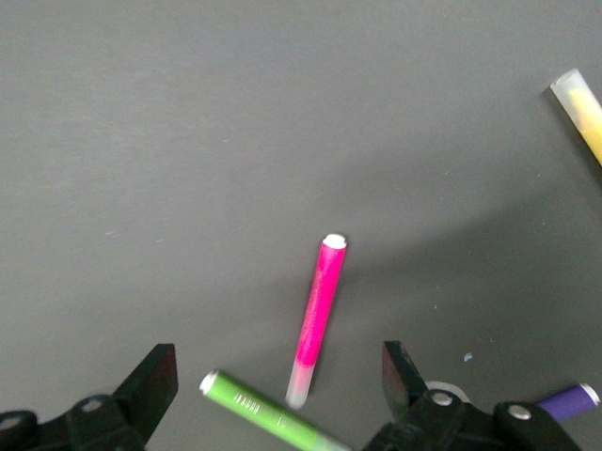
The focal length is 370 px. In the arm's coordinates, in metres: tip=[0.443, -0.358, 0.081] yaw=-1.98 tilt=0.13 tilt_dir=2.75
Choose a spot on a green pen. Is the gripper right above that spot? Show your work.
Green pen: at (241, 399)
Going straight down, the gripper lands at: (288, 290)
Gap right in the picture ≈ -0.037 m
Gap up in the picture ≈ -0.084 m
Picture right, in the arm's axes = (cos(yaw), sin(yaw)) = (cos(-1.98), sin(-1.98)) = (-0.398, -0.917)
Picture up, in the arm's axes = (-sin(yaw), cos(yaw)) = (0.917, -0.398)
Move = gap right · picture right + gap up · picture up = -0.037 · (-0.398, -0.917) + (-0.084) · (0.917, -0.398) = (-0.062, 0.067) m
Target = tip + move = (0.443, -0.358) + (-0.062, 0.067) = (0.381, -0.291) m
Length of the move = √((-0.062)² + 0.067²) = 0.091 m
Lined up (within 0.02 m)? 0.091 ≥ 0.02, so no
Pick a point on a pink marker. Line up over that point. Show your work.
Pink marker: at (331, 257)
Going straight down, the gripper lands at: (288, 290)
Gap right in the picture ≈ 0.029 m
Gap up in the picture ≈ 0.026 m
Picture right, in the arm's axes = (cos(yaw), sin(yaw)) = (cos(-1.98), sin(-1.98)) = (-0.398, -0.917)
Picture up, in the arm's axes = (-sin(yaw), cos(yaw)) = (0.917, -0.398)
Move = gap right · picture right + gap up · picture up = 0.029 · (-0.398, -0.917) + 0.026 · (0.917, -0.398) = (0.012, -0.037) m
Target = tip + move = (0.443, -0.358) + (0.012, -0.037) = (0.455, -0.395) m
Length of the move = √(0.012² + (-0.037)²) = 0.039 m
Lined up before the move (within 0.02 m)? 0.039 ≥ 0.02, so no
